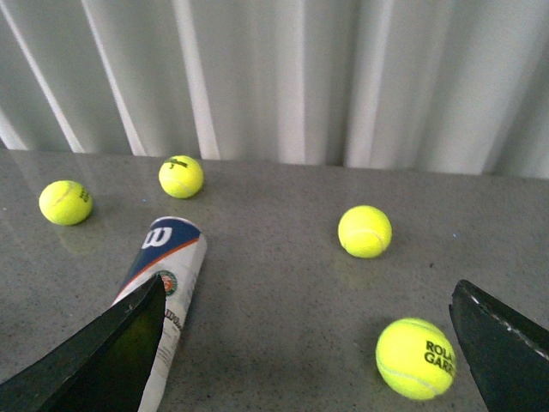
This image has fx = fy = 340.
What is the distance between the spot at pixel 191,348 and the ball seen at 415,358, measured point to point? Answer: About 22.4 cm
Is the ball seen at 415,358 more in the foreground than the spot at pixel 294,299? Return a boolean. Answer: True
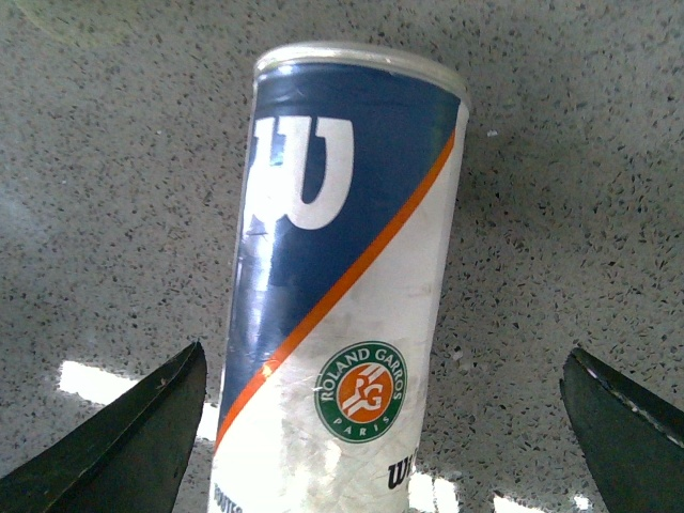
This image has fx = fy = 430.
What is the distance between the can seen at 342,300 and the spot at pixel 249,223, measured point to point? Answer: About 3.5 cm
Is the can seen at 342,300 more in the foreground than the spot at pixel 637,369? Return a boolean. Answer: True
